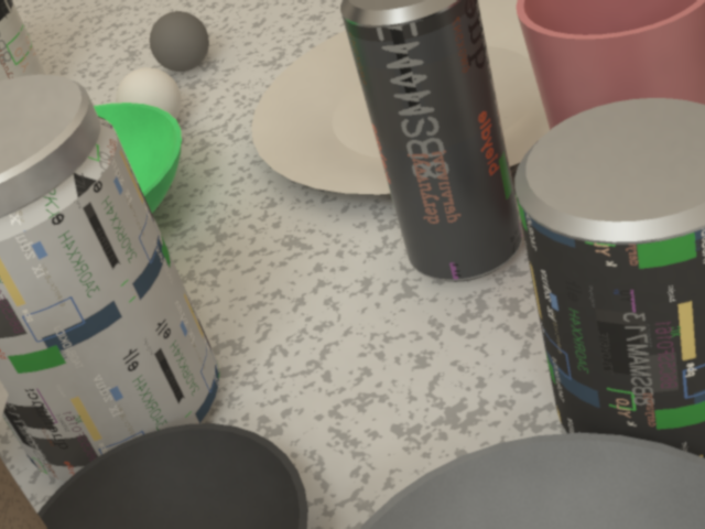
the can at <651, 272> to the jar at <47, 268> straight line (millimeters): 199
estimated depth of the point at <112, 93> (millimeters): 723
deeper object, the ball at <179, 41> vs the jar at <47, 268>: ball
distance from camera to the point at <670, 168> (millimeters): 320
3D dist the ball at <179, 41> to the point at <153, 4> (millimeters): 155
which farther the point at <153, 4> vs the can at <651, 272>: point at <153, 4>
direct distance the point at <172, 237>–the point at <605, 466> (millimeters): 289
